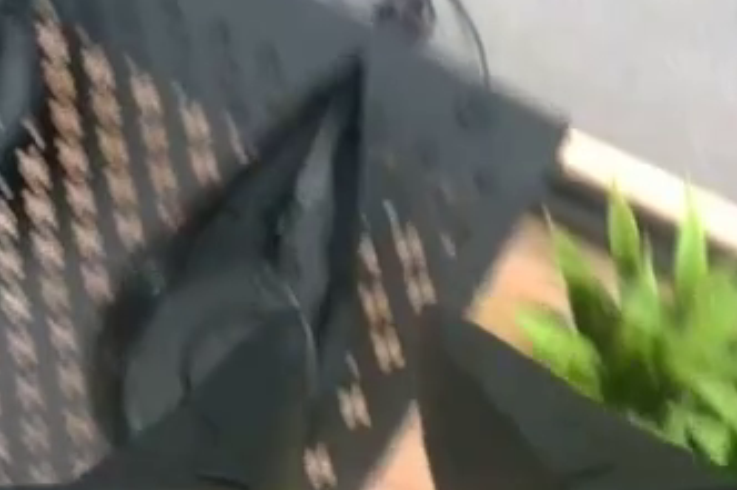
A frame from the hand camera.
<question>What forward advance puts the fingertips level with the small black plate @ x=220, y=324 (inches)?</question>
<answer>1.8 inches.</answer>
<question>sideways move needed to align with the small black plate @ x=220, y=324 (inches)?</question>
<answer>1.1 inches to the left.</answer>
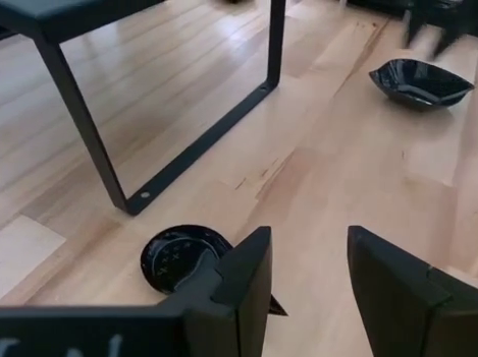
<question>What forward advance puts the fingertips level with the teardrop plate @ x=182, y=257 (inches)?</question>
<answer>3.1 inches.</answer>
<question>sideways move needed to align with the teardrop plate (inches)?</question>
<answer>2.8 inches to the left.</answer>
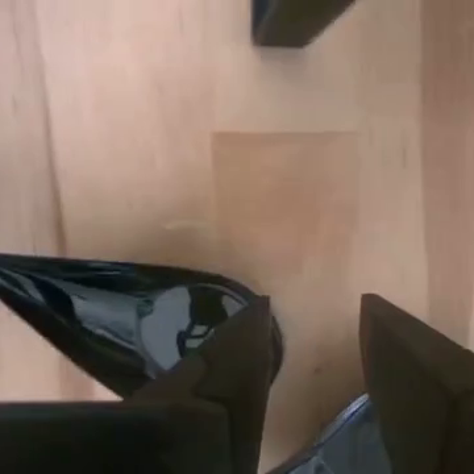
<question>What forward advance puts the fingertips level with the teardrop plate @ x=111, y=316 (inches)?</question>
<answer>0.3 inches.</answer>
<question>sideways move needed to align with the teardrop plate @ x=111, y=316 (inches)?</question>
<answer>2.2 inches to the left.</answer>
